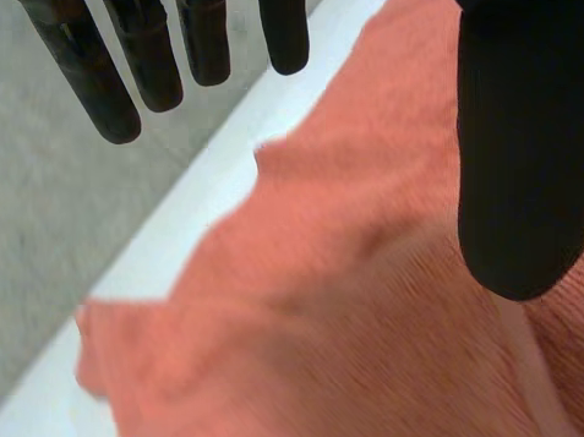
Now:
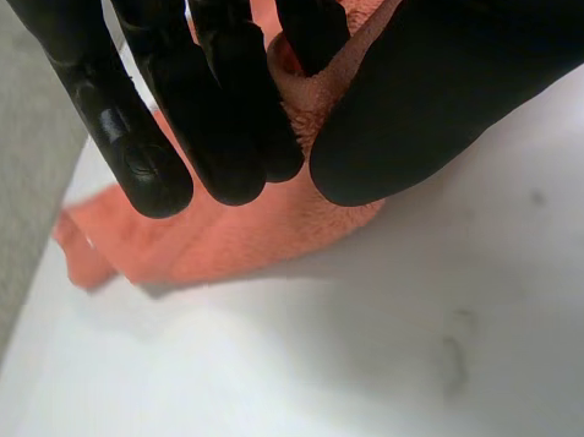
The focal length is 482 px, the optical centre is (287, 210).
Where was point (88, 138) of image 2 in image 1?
[165, 201]
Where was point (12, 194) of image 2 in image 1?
[75, 236]
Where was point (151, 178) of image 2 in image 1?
moved
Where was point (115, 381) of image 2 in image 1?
out of view
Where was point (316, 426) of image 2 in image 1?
out of view
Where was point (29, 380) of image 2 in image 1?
out of view
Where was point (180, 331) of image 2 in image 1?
out of view
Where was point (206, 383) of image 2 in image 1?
out of view
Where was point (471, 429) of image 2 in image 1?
out of view
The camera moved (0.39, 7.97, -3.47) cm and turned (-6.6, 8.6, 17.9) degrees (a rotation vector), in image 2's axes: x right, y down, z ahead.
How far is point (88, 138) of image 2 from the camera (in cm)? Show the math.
Same point in image 1: (165, 201)
Lens distortion: small
With the camera's turn undone = (165, 201) rotated by (6.6, -8.6, -17.9) degrees = (79, 196)
Parallax in y = 196 - 138 = 58 px
Pixels from centre = 196 - 210 = -14 px
Depth = (focal length * move down - pixels from centre * move ahead) / parallax = (482 * 7.97 - (-14) * (-3.47)) / 58 = (3841.54 - 48.58) / 58 = 3792.96 / 58 = 65.4 cm
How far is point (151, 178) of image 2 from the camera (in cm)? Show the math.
Same point in image 1: it moved, so can't triangulate
Depth by eye: about 11.2 cm
